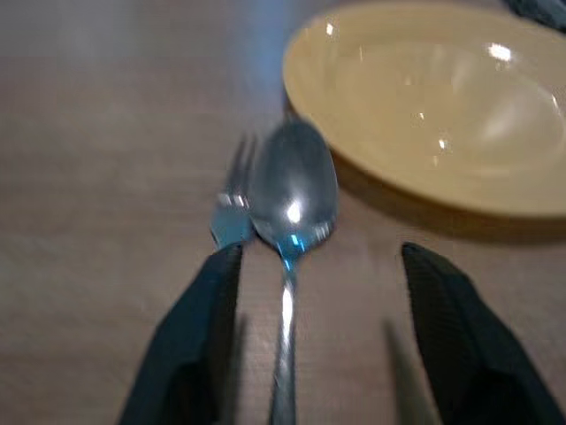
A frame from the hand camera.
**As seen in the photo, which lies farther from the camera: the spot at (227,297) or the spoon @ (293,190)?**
The spoon @ (293,190).

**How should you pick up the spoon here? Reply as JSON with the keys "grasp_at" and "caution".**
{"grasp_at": "the handle, with one finger on each side", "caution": "lift gently so the fork next to it is not dragged along"}

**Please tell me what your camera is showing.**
A metal spoon and a fork lie on a brown surface beside a shiny yellowish dish, with two dark gripper fingers reaching in from below.

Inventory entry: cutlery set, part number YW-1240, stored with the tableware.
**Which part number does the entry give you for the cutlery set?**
The cutlery set's part number is YW-1240.

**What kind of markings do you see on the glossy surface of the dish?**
Its surface is plain, with small bright spots of reflected light.

